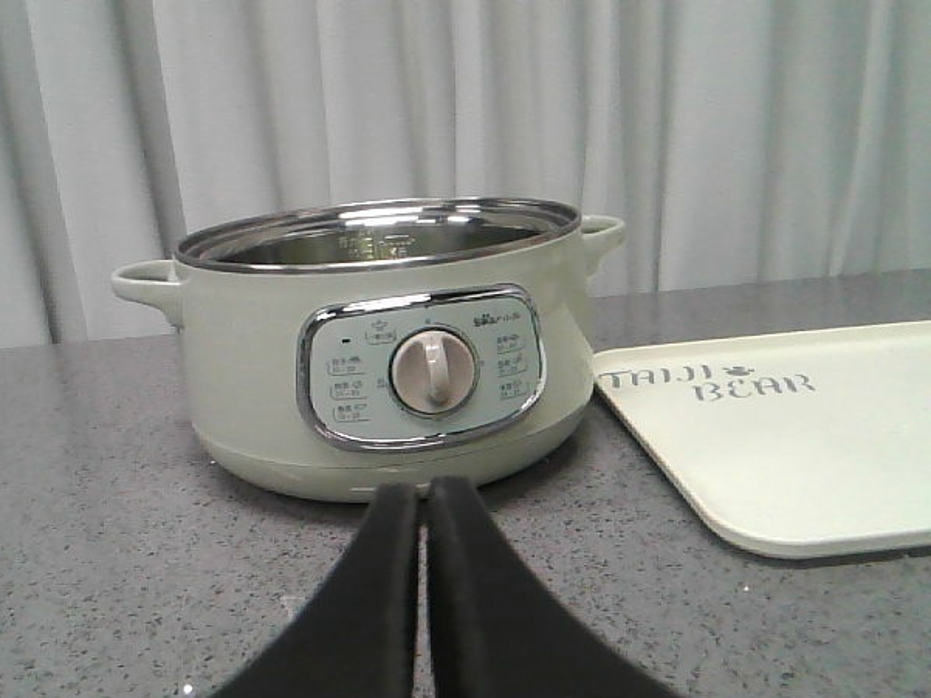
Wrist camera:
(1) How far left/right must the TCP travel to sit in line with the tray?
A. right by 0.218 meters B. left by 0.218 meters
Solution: A.
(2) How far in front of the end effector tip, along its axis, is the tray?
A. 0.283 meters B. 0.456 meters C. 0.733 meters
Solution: A.
